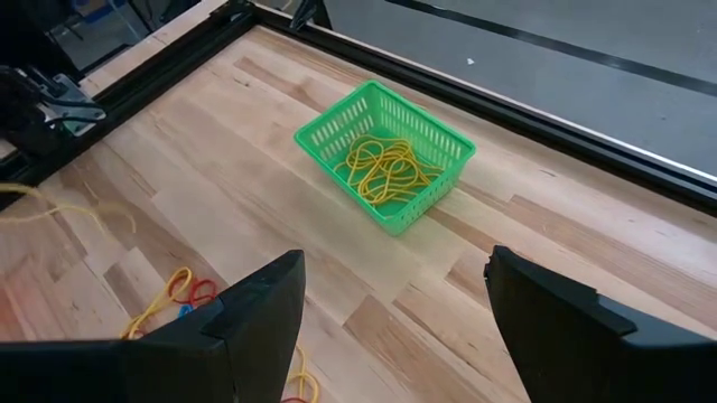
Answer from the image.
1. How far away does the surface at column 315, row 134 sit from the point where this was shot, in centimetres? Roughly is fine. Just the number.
39
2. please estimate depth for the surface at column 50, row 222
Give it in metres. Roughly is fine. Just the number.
0.46
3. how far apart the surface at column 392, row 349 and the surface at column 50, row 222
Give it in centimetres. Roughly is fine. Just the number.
46
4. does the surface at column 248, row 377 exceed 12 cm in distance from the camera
no
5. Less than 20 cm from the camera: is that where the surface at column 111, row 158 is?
no
